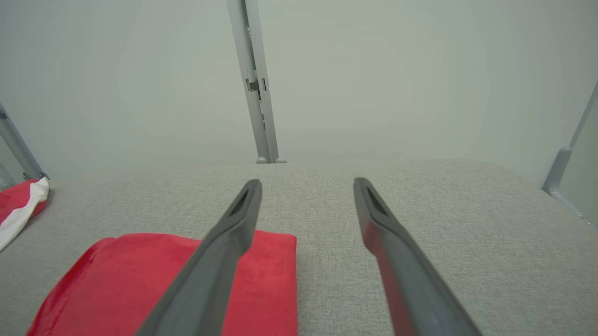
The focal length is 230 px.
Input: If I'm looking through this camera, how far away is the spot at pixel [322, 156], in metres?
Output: ~0.786m
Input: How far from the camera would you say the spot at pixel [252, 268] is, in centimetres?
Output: ~19.6cm
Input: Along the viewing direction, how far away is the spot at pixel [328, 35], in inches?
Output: ~24.2in
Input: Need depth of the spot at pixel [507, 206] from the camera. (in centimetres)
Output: ~30.6cm
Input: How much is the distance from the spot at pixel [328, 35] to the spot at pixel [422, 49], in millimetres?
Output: ~254mm
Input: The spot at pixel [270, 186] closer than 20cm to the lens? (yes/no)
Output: no
